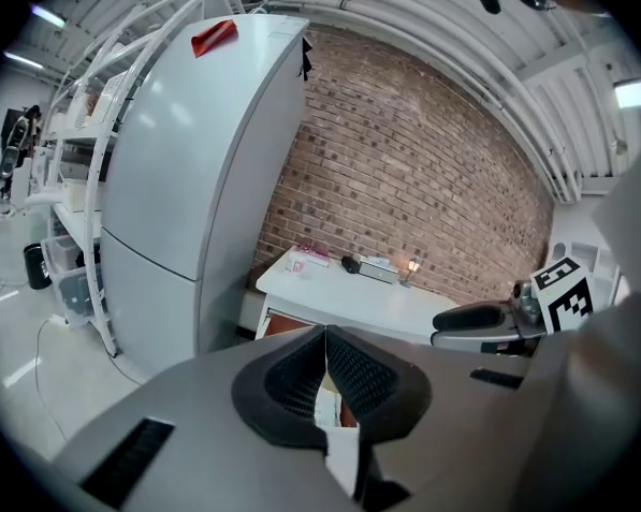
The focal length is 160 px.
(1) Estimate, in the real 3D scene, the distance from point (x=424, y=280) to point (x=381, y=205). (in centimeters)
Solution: about 63.1 centimeters
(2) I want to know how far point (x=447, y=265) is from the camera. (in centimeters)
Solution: about 103.3 centimeters
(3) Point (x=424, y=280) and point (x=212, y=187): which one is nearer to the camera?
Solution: point (x=212, y=187)
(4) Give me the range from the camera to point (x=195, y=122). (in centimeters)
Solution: about 26.8 centimeters
